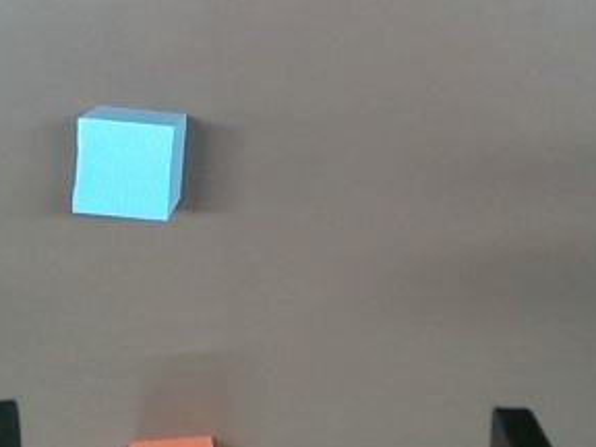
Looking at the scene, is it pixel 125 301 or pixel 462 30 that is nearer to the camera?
pixel 462 30

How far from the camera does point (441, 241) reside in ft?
1.894

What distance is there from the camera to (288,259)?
580mm

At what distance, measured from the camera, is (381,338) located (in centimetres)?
59.7

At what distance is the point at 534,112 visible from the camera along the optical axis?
0.553 metres

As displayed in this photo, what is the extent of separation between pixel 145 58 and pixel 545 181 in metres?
0.293

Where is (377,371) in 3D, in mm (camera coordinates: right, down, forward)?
(59, 107, 604)

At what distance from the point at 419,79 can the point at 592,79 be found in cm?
12.2

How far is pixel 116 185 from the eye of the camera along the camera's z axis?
1.646 ft

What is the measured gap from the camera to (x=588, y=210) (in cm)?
57.2

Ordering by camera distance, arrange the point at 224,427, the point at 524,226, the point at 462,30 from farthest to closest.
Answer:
the point at 224,427 → the point at 524,226 → the point at 462,30

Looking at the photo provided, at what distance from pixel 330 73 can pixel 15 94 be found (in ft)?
0.709

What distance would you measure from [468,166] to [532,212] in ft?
0.191

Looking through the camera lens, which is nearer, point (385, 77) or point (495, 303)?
point (385, 77)

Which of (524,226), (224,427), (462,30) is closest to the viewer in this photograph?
(462,30)

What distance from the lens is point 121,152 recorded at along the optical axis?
49.7 cm

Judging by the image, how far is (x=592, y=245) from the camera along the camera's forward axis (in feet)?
1.901

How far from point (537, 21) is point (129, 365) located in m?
0.380

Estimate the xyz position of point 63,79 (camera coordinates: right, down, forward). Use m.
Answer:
(-0.160, -0.099, 0.543)

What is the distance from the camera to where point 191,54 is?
0.540m

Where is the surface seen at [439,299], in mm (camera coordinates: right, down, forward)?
(103, 54, 589)

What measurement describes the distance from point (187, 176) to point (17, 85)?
0.131 meters

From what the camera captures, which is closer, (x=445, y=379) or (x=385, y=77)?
(x=385, y=77)
